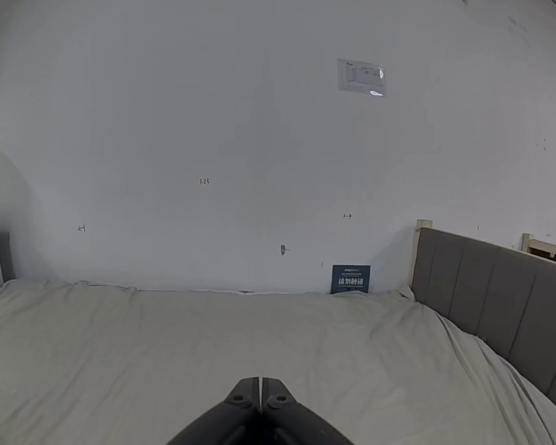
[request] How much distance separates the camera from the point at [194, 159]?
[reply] about 43.6 inches
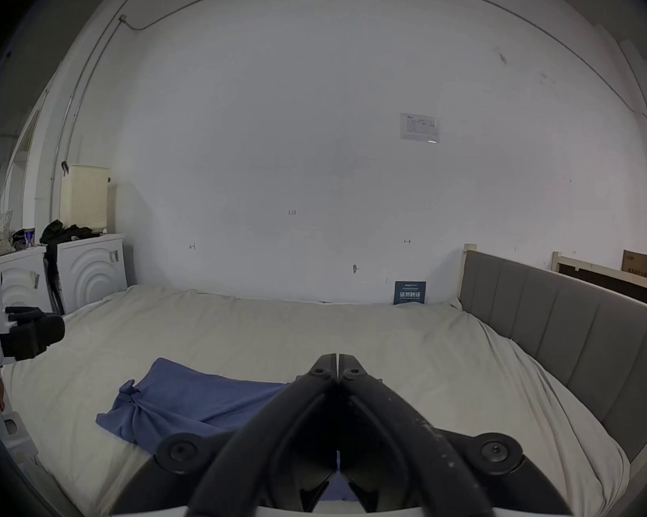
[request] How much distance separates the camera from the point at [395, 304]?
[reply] about 46.2 inches
